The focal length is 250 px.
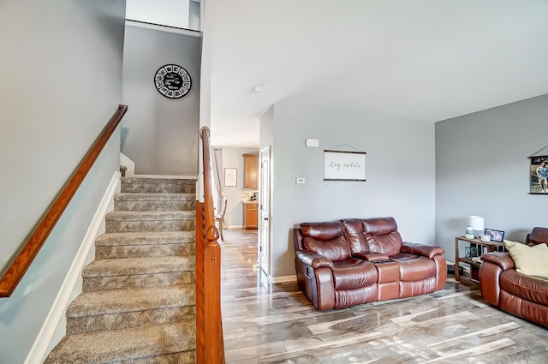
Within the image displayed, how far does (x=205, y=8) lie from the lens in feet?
5.99

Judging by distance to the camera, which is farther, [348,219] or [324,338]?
[348,219]

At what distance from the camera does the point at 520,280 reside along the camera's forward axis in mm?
2678

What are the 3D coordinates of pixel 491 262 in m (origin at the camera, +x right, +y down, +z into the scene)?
(2.64, 0.97, 2.98)

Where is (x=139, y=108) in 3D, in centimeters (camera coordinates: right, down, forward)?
(-206, -113, 379)

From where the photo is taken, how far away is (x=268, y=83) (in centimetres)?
305

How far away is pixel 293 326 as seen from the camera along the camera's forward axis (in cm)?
254

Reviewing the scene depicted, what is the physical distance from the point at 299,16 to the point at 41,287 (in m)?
2.51

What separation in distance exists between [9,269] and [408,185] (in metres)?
5.00

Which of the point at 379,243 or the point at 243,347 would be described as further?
the point at 379,243

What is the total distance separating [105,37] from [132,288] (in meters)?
2.29

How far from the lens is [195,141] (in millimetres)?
4062

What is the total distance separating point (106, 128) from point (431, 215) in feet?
17.2

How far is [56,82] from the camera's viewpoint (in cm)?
162

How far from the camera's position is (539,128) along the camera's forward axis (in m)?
3.34

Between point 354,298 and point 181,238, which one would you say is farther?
point 354,298

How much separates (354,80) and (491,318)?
10.2ft

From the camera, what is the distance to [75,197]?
6.12ft

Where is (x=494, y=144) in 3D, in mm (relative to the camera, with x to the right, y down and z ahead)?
(3411, -583, 3809)

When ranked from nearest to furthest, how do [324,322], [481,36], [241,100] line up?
[481,36] < [324,322] < [241,100]

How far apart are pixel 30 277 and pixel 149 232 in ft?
3.59

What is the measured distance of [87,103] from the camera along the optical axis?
2047 mm

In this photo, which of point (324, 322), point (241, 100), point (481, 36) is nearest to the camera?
point (481, 36)
